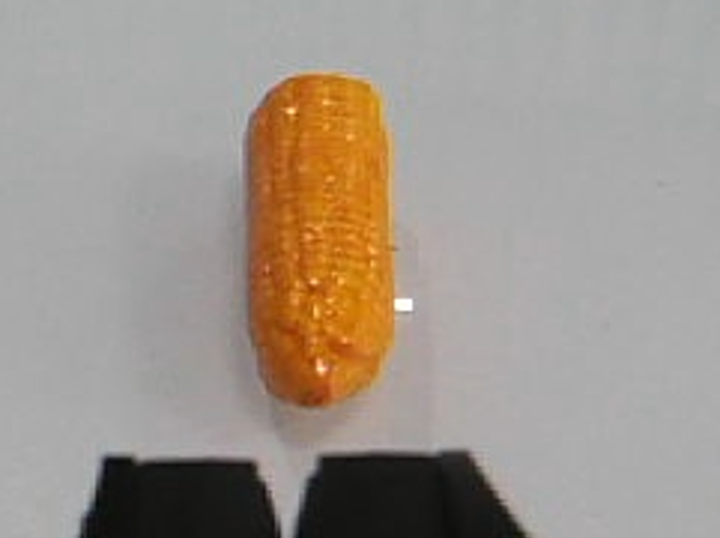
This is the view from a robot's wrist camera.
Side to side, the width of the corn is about 4.0 cm.
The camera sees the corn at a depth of 38.9 cm.
